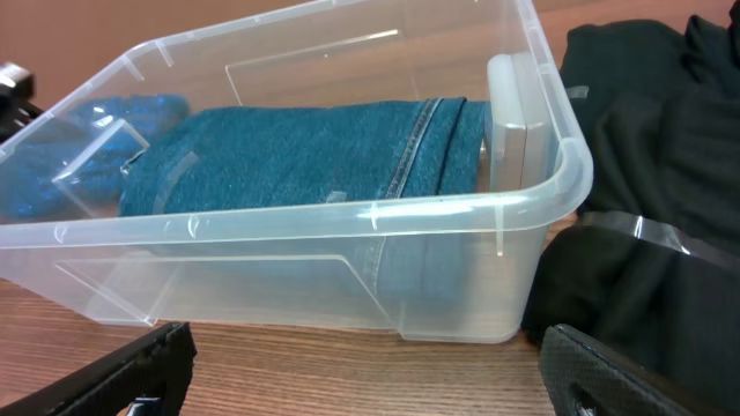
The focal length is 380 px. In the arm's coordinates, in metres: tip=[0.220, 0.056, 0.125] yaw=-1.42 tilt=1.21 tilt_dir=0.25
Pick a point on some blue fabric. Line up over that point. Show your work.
Blue fabric: pixel (73, 133)
Spot straight below the gripper: below the image
Error right in the image ~ -0.301 m
Error up in the image ~ 0.254 m
Image right, in the arm's axes = (cos(yaw), sin(yaw)) = (cos(-1.42), sin(-1.42)) = (0.150, -0.989)
Image up, in the arm's axes = (-sin(yaw), cos(yaw)) = (0.989, 0.150)
Move = error right * image right + error up * image up = -0.301 * (0.150, -0.989) + 0.254 * (0.989, 0.150) = (0.206, 0.336) m
New position = tip + move = (0.220, 0.056) + (0.206, 0.336) = (0.426, 0.392) m
Length of the move = sqrt(0.206**2 + 0.336**2) = 0.394 m
Lined up before the move (within 0.02 m)? 0.394 >= 0.02, so no
